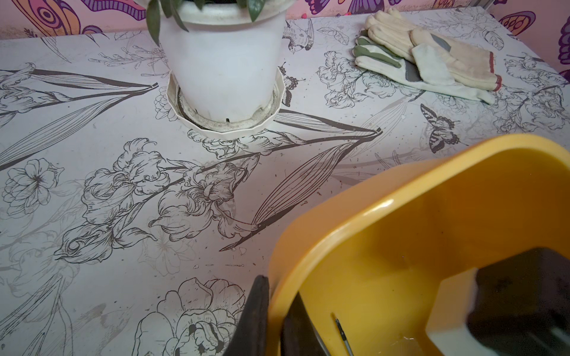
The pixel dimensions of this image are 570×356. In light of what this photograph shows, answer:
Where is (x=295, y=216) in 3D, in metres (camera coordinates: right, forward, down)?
(0.021, 0.236, 0.046)

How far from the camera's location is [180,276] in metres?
0.20

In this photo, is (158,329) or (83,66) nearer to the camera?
(158,329)

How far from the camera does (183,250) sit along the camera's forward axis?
209 millimetres

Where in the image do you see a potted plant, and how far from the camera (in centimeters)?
(224, 61), 19.5 centimeters

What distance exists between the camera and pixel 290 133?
0.29 meters

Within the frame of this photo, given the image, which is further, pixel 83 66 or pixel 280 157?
pixel 83 66

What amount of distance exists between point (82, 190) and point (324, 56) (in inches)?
15.97

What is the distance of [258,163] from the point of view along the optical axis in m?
0.26

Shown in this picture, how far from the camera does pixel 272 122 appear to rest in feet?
0.96

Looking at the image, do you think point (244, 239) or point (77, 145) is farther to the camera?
point (77, 145)

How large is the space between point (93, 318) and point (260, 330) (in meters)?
0.21

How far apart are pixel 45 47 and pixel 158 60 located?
17.6 cm

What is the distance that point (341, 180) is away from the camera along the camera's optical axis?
10.33 inches

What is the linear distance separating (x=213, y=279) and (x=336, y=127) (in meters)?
0.25

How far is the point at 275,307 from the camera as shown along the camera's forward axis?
0.07 meters

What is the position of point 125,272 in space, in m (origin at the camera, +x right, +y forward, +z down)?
(-0.150, 0.197, 0.090)

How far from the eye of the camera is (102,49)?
32.5cm
